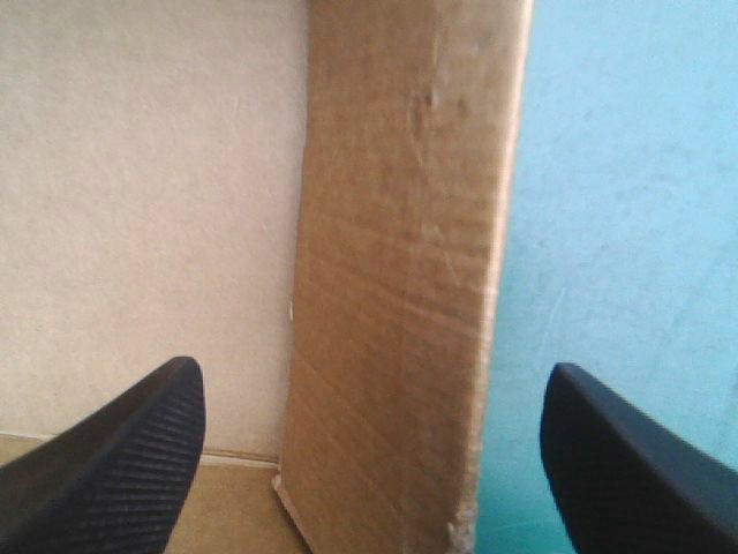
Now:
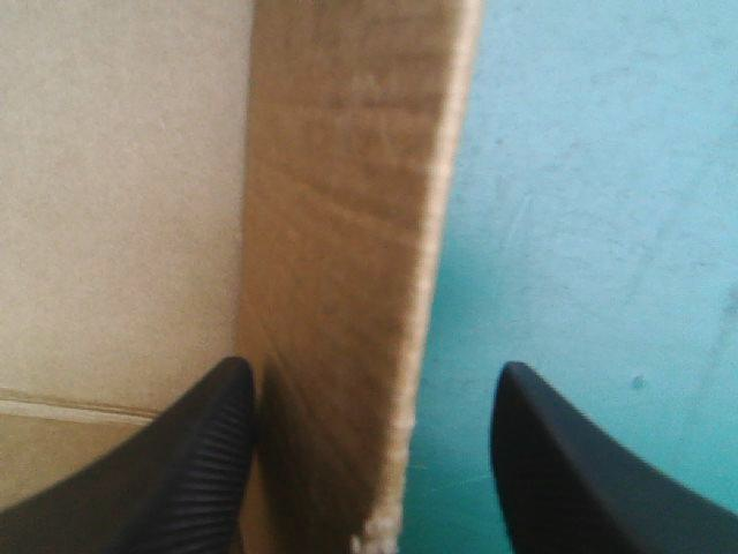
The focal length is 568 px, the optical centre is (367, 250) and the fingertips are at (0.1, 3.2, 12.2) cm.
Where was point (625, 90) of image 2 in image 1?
[645, 204]
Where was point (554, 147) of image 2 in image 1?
[586, 248]
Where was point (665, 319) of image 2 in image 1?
[683, 392]
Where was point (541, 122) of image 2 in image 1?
[575, 229]
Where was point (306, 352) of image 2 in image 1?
[388, 405]
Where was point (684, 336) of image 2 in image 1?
[698, 408]
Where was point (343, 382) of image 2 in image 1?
[426, 424]
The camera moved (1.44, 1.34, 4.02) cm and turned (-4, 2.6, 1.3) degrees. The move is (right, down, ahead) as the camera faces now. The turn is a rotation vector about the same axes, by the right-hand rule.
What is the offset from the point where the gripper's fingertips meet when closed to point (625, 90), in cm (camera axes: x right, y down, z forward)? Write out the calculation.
In image 1: (645, 204)
Lens distortion: small
Without the rotation = (645, 204) rotated by (4, -2.6, -1.3) degrees = (614, 159)
Parallax in y = 159 - 90 = 69 px
Pixels from centre = 159 - 250 = -91 px
Depth = (focal length · move down - pixels from centre · move ahead) / parallax = (568 · 1.34 - (-91) · 4.02) / 69 = (761.12 - (-365.82)) / 69 = 1126.94 / 69 = 16.3 cm
Right of the camera = (x - centre x) · depth / focal length = (625 - 367) · 16.3 / 568 = 7.4 cm
Down from the camera = (y - centre y) · depth / focal length = (90 - 250) · 16.3 / 568 = -4.6 cm
From the fingertips = (right, down, depth) - fingertips = (7.4, -4.6, 16.3) - (0.1, 3.2, 12.2) = (7.3, -7.8, 4.1) cm
If I closed now, would that point be between the fingertips? no
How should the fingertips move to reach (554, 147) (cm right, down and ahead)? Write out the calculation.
In image 1: (586, 248)
Lens distortion: small
Without the rotation = (586, 248) rotated by (4, -2.6, -1.3) degrees = (557, 204)
Parallax in y = 204 - 147 = 57 px
Pixels from centre = 204 - 250 = -46 px
Depth = (focal length · move down - pixels from centre · move ahead) / parallax = (568 · 1.34 - (-46) · 4.02) / 57 = (761.12 - (-184.92)) / 57 = 946.04 / 57 = 16.6 cm
Right of the camera = (x - centre x) · depth / focal length = (554 - 367) · 16.6 / 568 = 5.5 cm
Down from the camera = (y - centre y) · depth / focal length = (147 - 250) · 16.6 / 568 = -3.0 cm
From the fingertips = (right, down, depth) - fingertips = (5.5, -3.0, 16.6) - (0.1, 3.2, 12.2) = (5.4, -6.2, 4.4) cm
If I closed now, would that point be between the fingertips? no
